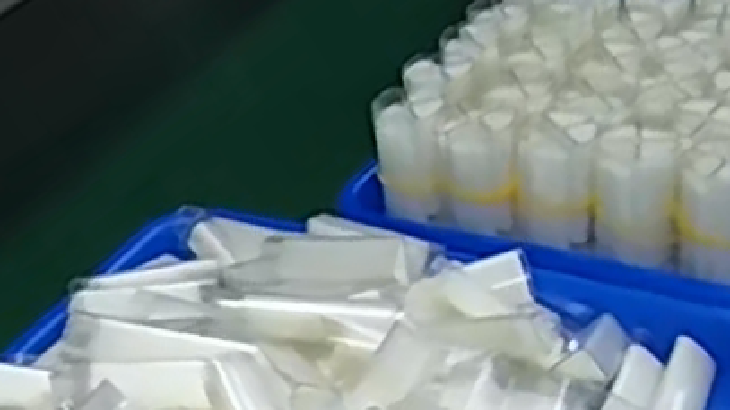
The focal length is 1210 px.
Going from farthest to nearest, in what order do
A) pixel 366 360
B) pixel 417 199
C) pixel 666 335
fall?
pixel 417 199, pixel 666 335, pixel 366 360

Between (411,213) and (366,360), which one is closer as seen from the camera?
(366,360)

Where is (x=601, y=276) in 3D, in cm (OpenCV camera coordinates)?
(10.5, 3.2, 53.0)

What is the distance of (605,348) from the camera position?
501mm

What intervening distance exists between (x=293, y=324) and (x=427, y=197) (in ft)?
0.537

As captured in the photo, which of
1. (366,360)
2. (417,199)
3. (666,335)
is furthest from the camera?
(417,199)

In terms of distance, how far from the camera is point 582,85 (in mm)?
574

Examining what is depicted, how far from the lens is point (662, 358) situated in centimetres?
49.6

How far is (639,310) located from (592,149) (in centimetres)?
7.4

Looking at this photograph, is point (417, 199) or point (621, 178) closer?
point (621, 178)

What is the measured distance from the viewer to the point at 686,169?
513 mm

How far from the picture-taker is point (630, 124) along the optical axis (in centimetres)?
54.1

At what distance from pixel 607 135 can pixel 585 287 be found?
0.069m

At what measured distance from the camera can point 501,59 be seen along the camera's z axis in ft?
1.983

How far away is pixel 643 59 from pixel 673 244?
100 millimetres

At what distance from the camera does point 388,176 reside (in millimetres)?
586

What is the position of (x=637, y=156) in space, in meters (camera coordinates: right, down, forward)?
(0.118, -0.021, 0.518)

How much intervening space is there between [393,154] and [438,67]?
0.194 feet

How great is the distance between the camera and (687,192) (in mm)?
513

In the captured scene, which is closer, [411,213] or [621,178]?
[621,178]

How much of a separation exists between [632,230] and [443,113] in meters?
0.104

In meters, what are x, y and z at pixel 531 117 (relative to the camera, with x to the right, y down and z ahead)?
(0.077, -0.041, 0.558)

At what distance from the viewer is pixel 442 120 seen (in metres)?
0.565
